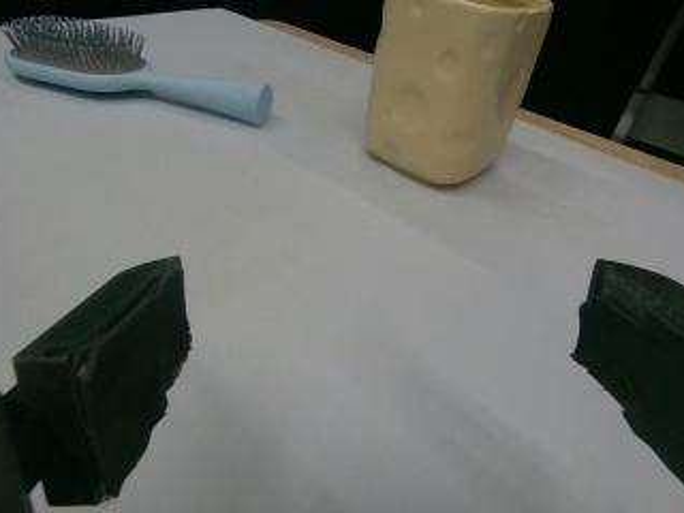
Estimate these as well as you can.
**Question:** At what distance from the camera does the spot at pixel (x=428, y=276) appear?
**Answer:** About 23.9 cm.

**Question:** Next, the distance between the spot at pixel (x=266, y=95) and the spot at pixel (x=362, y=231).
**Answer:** About 15.2 cm.

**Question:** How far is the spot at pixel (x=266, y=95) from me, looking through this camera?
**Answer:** About 34.6 cm.

